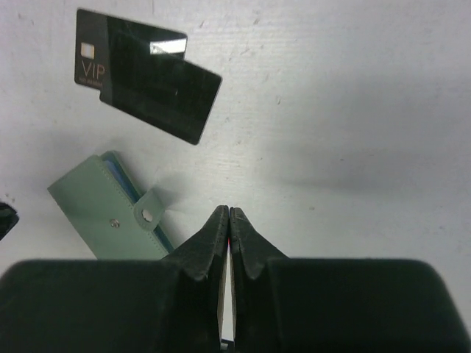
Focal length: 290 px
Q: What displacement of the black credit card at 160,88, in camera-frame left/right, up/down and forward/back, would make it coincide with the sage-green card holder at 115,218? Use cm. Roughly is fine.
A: left 4cm, down 10cm, forward 2cm
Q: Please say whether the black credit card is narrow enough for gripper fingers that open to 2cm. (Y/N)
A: N
